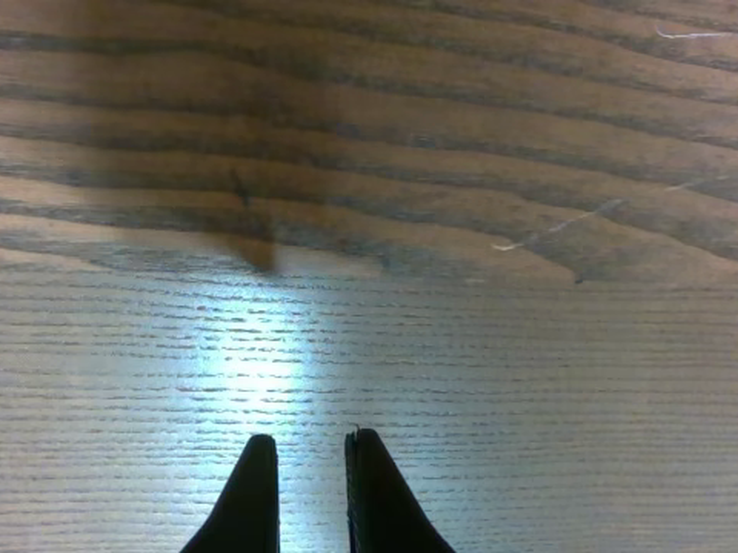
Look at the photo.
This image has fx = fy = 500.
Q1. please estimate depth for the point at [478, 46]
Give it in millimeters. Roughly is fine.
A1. 130mm.

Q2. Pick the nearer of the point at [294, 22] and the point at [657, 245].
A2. The point at [294, 22].

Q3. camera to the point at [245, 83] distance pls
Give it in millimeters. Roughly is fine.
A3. 122mm.

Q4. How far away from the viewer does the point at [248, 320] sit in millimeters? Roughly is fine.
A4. 143mm.

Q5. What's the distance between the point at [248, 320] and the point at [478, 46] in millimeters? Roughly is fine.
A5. 97mm.

